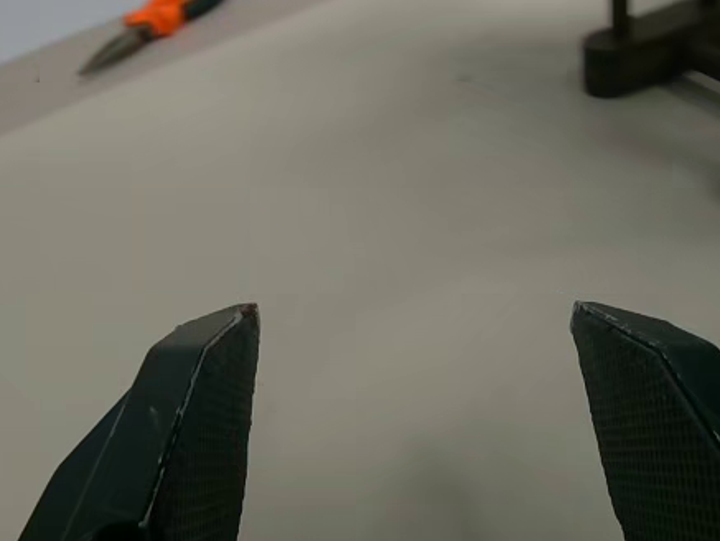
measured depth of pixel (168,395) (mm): 70
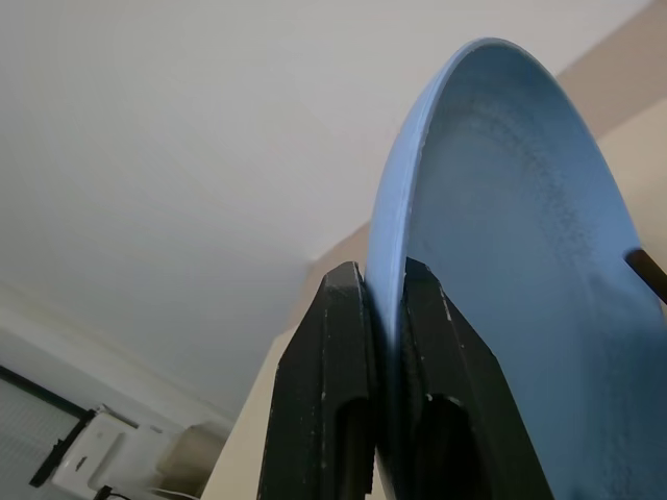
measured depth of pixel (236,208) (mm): 822
